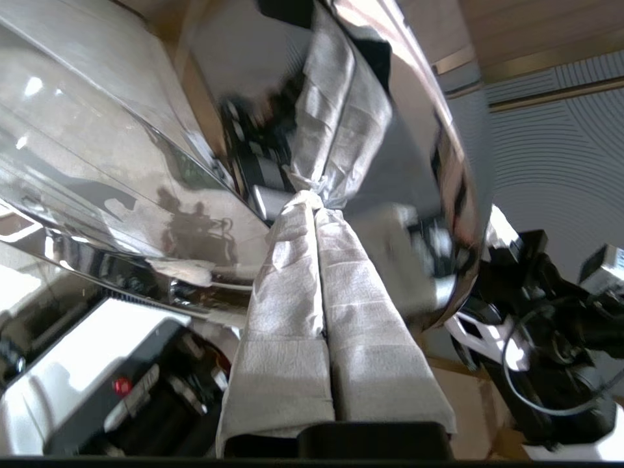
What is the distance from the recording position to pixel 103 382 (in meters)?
0.640

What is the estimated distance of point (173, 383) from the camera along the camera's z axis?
27.56 inches

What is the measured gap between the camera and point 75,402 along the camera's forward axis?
0.602m

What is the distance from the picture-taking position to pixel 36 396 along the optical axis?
564mm

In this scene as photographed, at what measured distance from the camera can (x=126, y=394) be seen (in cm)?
66.3

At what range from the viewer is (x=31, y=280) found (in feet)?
2.564

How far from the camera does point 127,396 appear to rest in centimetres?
66.2

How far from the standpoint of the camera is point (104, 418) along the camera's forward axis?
0.636 metres

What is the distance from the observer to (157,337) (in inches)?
27.88
